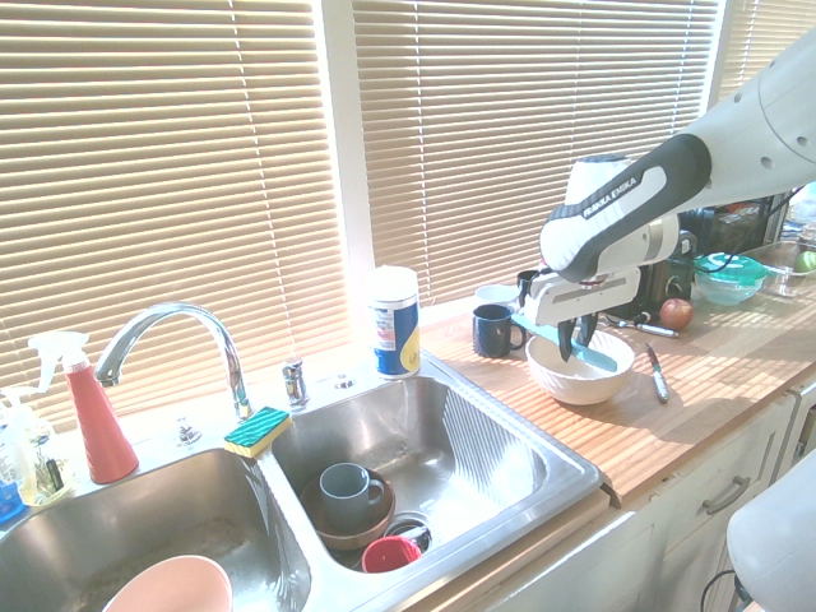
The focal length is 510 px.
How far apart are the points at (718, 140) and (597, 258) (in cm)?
18.6
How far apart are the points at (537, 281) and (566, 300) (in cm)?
6.2
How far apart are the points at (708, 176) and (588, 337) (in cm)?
43.6
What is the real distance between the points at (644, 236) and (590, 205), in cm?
10.3
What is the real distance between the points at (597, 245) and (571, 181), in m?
0.171
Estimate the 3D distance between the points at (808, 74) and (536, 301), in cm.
43.8
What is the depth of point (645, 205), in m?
0.506
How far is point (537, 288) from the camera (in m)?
0.769
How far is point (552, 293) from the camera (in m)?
0.772
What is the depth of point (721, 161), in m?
0.449
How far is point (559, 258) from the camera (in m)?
0.627
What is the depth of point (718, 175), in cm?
45.4
